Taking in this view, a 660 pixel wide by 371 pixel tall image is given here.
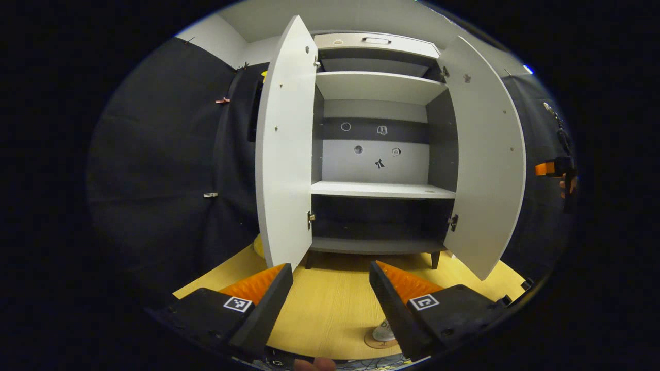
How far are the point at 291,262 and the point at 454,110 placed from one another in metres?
0.71

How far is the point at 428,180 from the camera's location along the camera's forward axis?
0.66 meters

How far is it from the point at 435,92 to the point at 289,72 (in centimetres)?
56.1

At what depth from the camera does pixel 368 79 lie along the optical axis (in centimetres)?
46.2

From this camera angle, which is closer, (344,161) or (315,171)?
(315,171)

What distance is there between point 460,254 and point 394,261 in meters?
0.29

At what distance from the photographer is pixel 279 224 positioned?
0.28 meters

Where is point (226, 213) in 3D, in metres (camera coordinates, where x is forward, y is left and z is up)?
(0.963, 0.702, -0.195)

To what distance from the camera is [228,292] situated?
7.4 centimetres

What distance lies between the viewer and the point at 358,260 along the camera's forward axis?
597mm

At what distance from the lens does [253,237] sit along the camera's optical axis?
1027 mm

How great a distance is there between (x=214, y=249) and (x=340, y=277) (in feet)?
2.86

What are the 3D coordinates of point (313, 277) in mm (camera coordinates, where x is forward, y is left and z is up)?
(487, 54, -350)

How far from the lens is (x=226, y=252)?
934 millimetres

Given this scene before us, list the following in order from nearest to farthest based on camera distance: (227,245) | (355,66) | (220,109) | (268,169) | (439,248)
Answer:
1. (268,169)
2. (439,248)
3. (355,66)
4. (220,109)
5. (227,245)

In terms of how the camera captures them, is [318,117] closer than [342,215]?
Yes

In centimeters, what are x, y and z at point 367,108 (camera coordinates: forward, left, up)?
(66.7, -17.9, 41.5)

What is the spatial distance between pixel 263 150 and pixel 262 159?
17mm

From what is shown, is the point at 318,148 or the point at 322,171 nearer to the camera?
the point at 318,148

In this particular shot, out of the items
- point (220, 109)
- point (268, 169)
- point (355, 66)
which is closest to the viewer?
point (268, 169)

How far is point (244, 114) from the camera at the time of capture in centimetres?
89.6

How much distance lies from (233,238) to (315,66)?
1.26 m

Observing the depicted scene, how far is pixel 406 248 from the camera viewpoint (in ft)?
1.52
